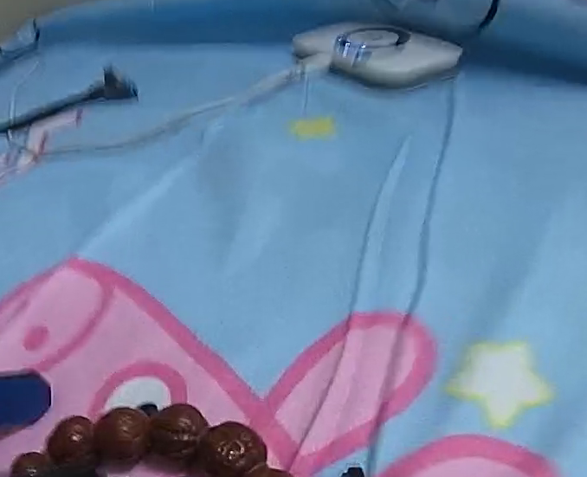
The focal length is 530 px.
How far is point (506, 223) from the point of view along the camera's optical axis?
0.176 metres

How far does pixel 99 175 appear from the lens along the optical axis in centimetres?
26.4

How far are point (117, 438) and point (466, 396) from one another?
0.095 metres

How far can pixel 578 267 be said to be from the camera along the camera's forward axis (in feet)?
0.509

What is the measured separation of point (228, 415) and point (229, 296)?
4.6cm

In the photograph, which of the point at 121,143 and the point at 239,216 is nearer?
the point at 239,216

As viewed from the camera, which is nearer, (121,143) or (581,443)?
(581,443)

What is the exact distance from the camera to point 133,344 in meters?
0.171

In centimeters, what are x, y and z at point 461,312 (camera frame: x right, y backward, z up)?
(5.0, -15.2, -2.0)

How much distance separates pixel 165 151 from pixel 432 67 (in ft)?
0.469

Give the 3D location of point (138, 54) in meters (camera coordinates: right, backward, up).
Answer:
(-0.116, -0.386, 0.147)

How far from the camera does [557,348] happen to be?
0.444 feet

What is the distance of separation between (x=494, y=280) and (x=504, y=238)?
0.020 metres

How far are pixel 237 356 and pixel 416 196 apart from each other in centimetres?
9.0

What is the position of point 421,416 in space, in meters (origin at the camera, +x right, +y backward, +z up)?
(0.034, -0.129, -0.045)

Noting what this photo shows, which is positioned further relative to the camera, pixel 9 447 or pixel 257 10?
pixel 257 10

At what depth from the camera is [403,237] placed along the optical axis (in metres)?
0.181

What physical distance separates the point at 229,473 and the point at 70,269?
128 millimetres

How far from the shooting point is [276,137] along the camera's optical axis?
0.814ft

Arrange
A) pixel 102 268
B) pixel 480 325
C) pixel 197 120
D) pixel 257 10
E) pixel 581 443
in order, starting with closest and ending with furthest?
1. pixel 581 443
2. pixel 480 325
3. pixel 102 268
4. pixel 197 120
5. pixel 257 10

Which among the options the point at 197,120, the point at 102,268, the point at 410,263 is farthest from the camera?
the point at 197,120

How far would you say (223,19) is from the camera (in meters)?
0.358

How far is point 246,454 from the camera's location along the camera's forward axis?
0.121 m
